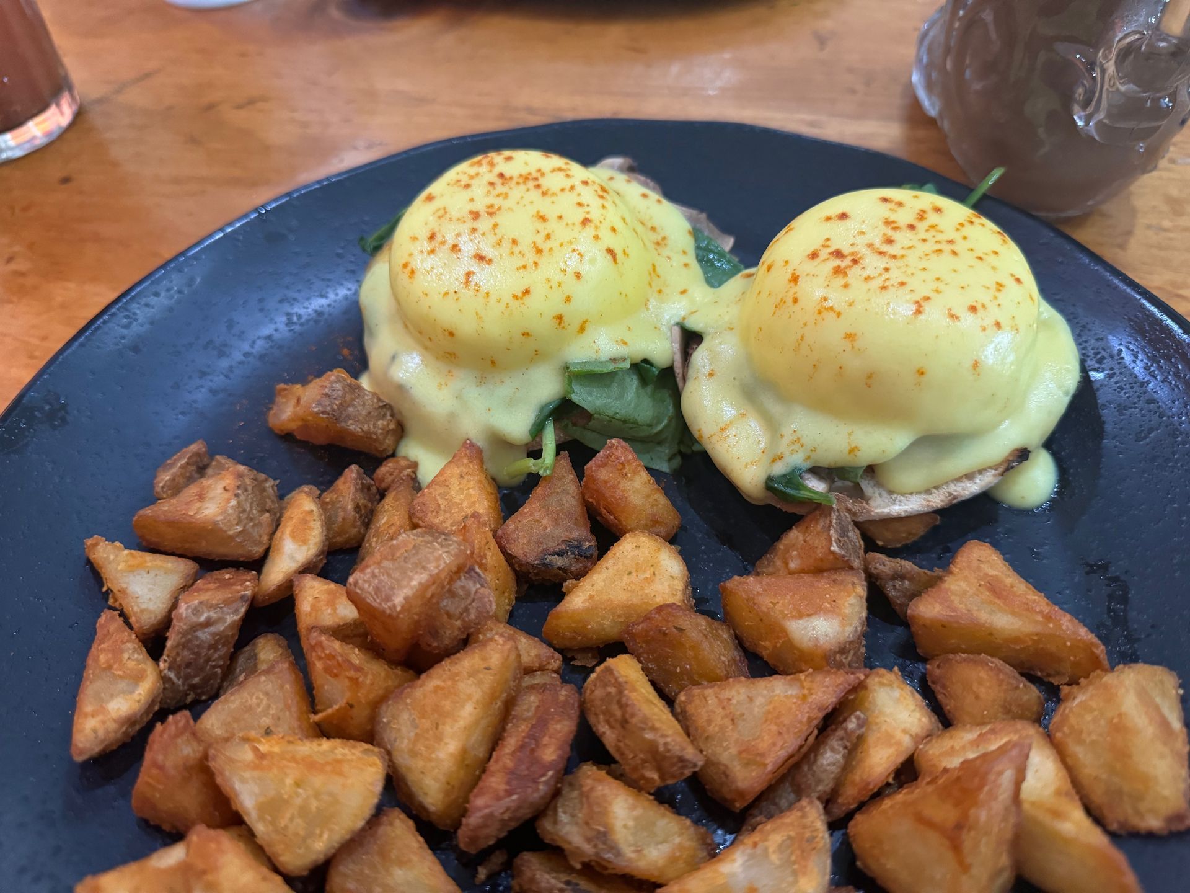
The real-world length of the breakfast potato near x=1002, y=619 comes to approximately 4.0 cm.
